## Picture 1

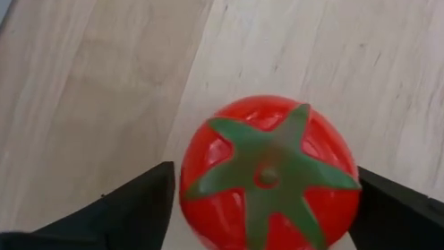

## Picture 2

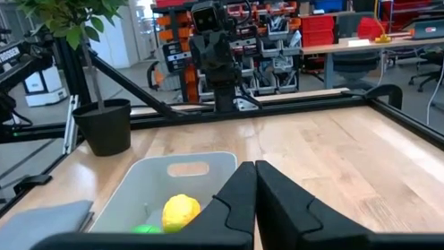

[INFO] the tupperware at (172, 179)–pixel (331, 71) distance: 109.6 inches
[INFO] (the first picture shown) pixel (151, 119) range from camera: 4.6 inches
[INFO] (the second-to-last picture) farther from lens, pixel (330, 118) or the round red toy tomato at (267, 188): pixel (330, 118)
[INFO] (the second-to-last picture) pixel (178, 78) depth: 4.7 inches
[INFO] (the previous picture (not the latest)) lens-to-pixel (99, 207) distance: 2.7 inches
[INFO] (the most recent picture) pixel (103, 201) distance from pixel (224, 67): 15.9 inches
